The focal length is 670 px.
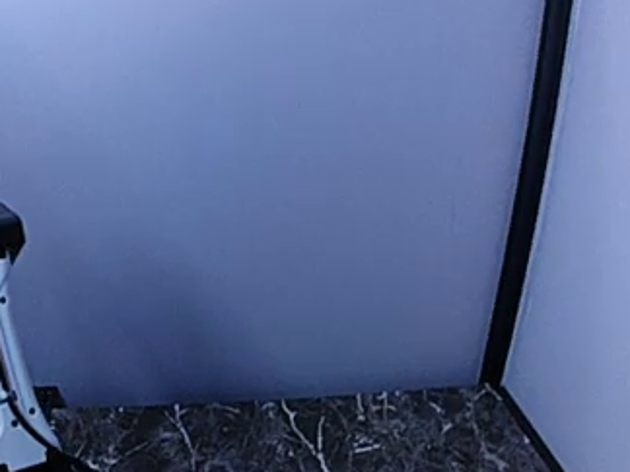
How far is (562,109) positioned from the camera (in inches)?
36.13

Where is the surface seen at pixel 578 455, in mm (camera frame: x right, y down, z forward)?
(373, 305, 853)

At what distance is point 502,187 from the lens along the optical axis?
1.000m

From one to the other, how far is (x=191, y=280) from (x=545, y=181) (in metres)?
0.551

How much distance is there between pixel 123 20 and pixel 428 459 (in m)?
0.715

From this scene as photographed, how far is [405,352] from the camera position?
108.0cm

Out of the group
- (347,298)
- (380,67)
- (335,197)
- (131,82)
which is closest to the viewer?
(131,82)

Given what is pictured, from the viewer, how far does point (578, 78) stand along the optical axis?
2.874 feet

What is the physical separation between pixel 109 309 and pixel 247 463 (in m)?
0.305

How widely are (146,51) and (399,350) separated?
0.610 m

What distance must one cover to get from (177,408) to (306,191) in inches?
14.67

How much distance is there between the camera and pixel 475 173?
0.982 m

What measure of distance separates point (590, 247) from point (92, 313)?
71.5cm

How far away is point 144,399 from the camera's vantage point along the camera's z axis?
101.4 cm

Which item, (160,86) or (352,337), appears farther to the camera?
(352,337)

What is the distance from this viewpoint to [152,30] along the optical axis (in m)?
0.816

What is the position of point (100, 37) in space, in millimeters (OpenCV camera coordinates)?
(-275, -258, 805)

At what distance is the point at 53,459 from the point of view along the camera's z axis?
48.6 centimetres

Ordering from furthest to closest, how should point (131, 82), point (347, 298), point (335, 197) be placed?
1. point (347, 298)
2. point (335, 197)
3. point (131, 82)

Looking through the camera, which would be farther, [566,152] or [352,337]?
[352,337]

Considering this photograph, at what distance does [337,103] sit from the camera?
0.902 m

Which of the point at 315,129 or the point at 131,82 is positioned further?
the point at 315,129

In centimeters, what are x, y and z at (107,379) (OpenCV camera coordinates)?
(-32.4, 21.9, 98.7)
